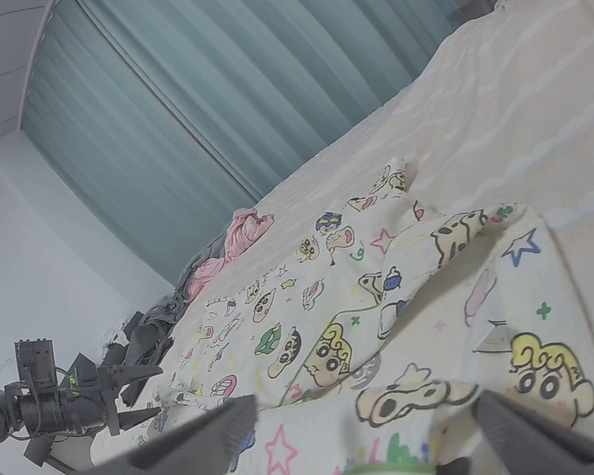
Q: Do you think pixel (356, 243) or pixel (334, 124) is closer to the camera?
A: I'd say pixel (356, 243).
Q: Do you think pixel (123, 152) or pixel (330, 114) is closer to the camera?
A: I'd say pixel (330, 114).
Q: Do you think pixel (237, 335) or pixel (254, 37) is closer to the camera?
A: I'd say pixel (237, 335).
